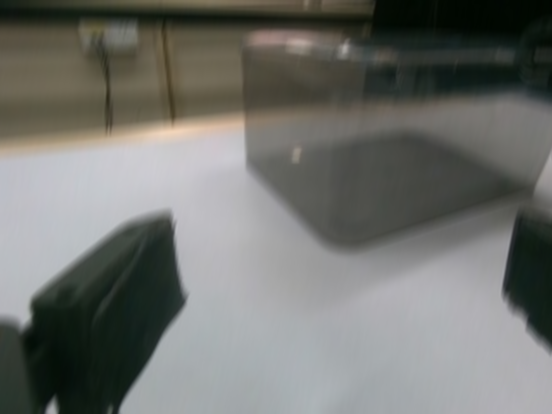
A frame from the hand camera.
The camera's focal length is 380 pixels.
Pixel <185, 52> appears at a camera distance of 56 inches.
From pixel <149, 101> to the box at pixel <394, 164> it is 54 inches.
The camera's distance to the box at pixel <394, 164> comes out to 9 inches.
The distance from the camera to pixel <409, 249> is 10 inches.
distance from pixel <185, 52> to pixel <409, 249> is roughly 54 inches
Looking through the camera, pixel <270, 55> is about 10 inches away.
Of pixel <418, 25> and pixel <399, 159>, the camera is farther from pixel <418, 25>.
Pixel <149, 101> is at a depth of 56 inches.
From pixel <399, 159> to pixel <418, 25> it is 55 inches.
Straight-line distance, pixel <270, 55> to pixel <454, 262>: 7 inches.
